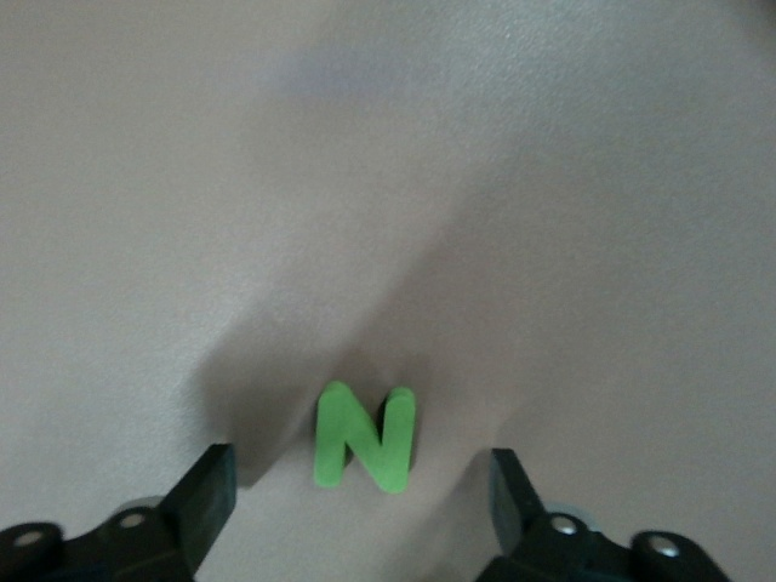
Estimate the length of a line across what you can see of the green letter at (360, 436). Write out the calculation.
True size ~ 2.9 cm
Edge pixels: (316, 433), (411, 441)
Size in pixels = sqrt((411 - 316)**2 + (441 - 433)**2) = 95 px
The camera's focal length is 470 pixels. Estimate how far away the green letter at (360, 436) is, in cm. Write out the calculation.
Distance = focal length * true size / size in pixels = 470 * 2.9 / 95 = 14.3 cm
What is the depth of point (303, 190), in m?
0.142
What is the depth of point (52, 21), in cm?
13.5
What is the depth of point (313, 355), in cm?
14.9
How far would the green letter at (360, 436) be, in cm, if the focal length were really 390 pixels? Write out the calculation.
Distance = focal length * true size / size in pixels = 390 * 2.9 / 95 = 11.9 cm
